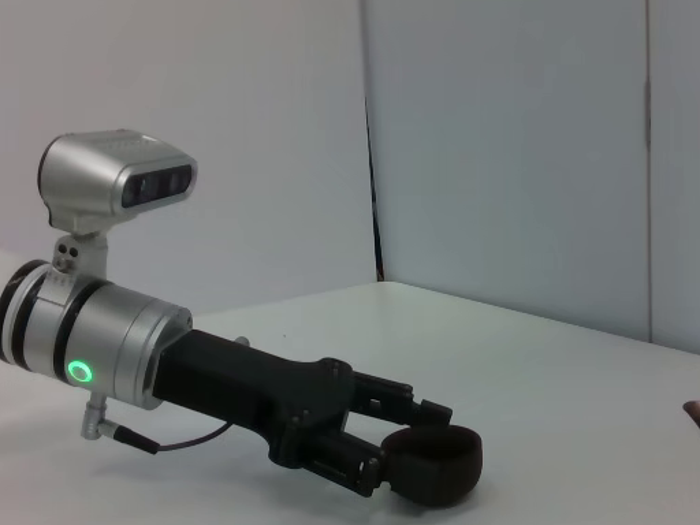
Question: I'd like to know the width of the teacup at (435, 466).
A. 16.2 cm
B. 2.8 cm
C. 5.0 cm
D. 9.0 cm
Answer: C. 5.0 cm

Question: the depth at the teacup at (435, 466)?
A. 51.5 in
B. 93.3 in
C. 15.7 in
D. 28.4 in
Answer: C. 15.7 in

